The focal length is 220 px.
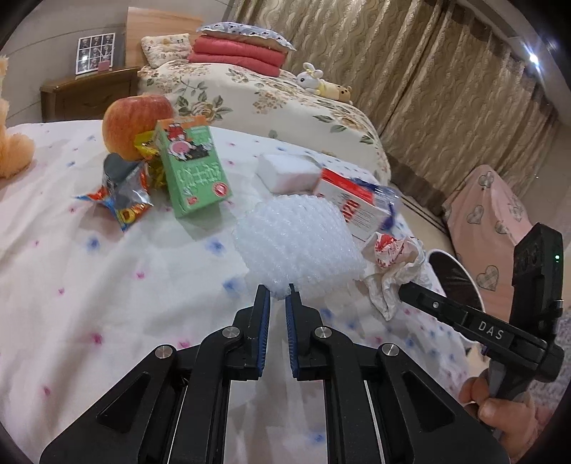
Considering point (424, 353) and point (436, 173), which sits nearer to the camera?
point (424, 353)

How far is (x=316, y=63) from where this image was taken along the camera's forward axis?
1.498 m

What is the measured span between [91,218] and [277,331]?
0.591 ft

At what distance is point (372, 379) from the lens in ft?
0.197

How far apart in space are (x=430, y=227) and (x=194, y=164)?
6.750 ft

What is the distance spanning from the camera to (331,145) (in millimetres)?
826

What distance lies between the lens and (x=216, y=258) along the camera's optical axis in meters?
0.164

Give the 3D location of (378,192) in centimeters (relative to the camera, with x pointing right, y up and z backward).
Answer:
(12.4, 5.0, -24.2)

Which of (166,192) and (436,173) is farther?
(436,173)

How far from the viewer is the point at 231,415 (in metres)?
0.091

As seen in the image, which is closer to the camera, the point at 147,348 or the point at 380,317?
the point at 147,348

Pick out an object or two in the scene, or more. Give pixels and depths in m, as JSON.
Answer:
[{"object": "soft white bedspread", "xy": [107, 286], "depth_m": 0.115}, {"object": "round red apple", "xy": [132, 121], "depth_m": 0.169}, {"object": "green carton", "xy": [195, 168], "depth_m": 0.168}, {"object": "crinkled foil snack bag", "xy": [121, 193], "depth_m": 0.146}]

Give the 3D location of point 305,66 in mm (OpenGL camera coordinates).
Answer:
(182, 999, -1020)

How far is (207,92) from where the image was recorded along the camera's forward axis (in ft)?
2.791

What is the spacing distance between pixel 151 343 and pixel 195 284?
5.2 centimetres

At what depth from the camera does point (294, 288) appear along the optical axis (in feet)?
0.360

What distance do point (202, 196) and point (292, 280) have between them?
0.106m

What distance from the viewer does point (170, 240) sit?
161mm
